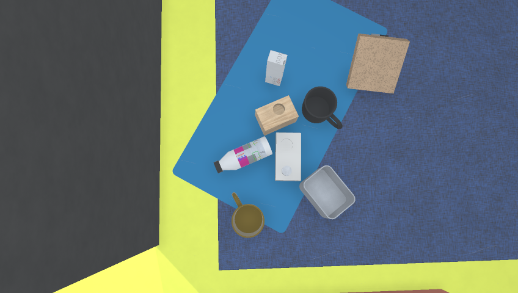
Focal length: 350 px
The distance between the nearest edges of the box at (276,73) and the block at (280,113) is 47 millimeters.
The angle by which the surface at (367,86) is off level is 40°.
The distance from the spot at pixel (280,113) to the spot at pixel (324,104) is 132 millimeters.
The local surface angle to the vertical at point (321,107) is 90°.
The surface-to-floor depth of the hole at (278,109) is 15 millimeters.
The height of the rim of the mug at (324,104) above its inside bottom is 65 millimeters.
